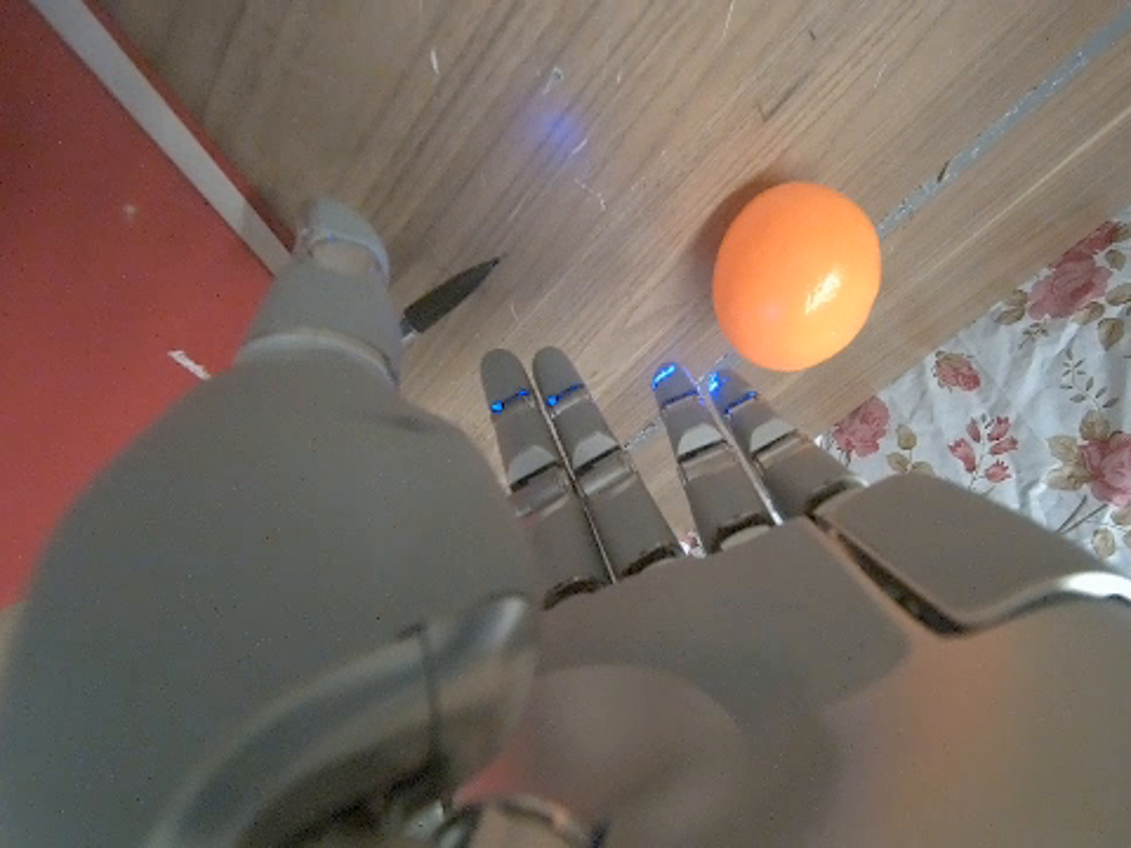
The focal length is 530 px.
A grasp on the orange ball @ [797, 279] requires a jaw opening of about 69 mm.
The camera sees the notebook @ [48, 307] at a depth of 118 mm.
